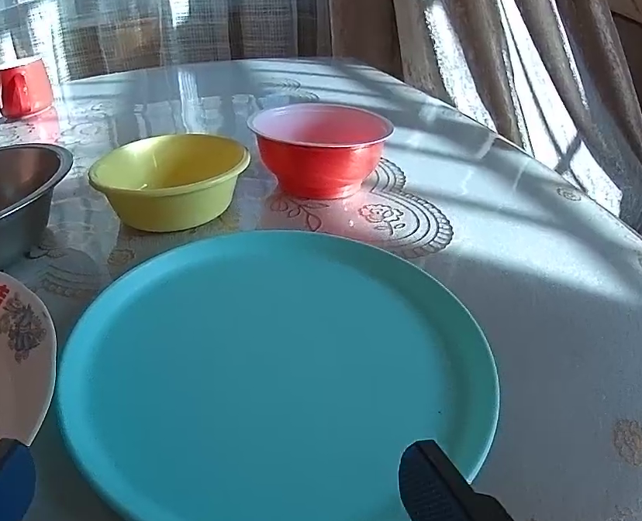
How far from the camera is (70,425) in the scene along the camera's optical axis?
0.166 metres

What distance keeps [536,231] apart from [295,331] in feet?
0.760

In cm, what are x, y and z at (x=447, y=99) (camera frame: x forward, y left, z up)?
(99.1, -29.1, 35.3)

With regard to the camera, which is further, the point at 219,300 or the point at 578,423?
the point at 219,300

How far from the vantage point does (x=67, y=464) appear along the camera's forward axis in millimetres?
163

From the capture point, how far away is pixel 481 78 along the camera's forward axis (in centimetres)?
98.2

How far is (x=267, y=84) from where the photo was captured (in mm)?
710

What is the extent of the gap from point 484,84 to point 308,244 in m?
0.880

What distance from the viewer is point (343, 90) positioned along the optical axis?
69.2 cm

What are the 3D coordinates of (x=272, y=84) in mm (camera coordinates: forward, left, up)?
(709, 66, 275)

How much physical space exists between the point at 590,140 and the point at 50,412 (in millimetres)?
1365

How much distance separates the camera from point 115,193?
28.2 cm

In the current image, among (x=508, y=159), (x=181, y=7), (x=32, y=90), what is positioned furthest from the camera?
(x=181, y=7)

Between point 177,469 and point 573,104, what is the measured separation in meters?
1.301

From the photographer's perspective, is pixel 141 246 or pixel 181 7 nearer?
pixel 141 246

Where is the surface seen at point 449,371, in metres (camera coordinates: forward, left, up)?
(0.223, -0.064, -0.052)

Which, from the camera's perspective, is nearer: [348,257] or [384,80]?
[348,257]

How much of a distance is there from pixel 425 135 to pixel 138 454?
46.5cm

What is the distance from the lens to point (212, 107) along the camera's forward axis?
1.962 feet

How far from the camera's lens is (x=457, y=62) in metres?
0.964

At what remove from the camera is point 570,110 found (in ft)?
3.657

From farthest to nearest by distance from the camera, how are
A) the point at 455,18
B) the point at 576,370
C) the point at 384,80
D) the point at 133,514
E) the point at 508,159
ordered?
the point at 455,18 → the point at 384,80 → the point at 508,159 → the point at 576,370 → the point at 133,514

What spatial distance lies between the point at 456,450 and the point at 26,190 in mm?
352
